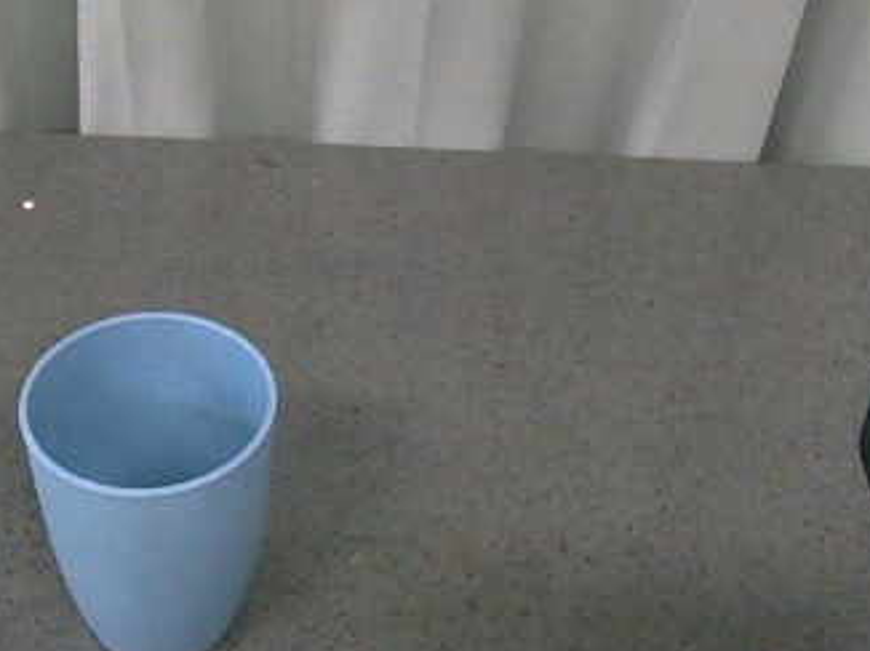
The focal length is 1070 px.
In the left-right direction, the cup at x=148, y=409 is displaced from the claw by 6.7 cm left.
Going by the hand-eye camera, the hand must shift toward the cup at x=148, y=409 down.
To be level with the cup at x=148, y=409, the gripper must still advance 21.6 cm.
